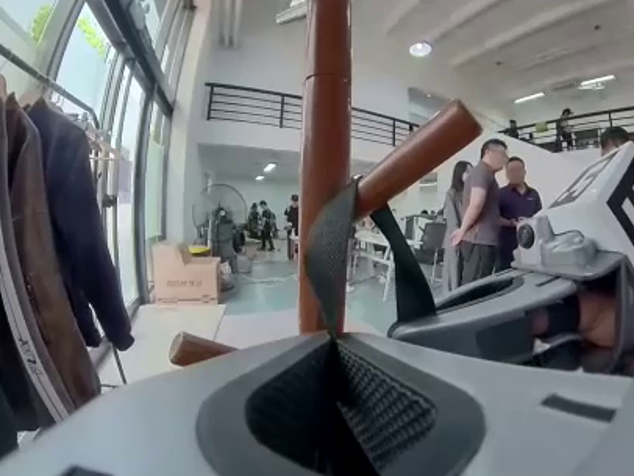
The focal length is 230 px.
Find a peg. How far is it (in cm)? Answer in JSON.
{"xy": [425, 149], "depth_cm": 8.3}
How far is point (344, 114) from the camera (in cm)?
13.4
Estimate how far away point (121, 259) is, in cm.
176.1
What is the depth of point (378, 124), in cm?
531.1
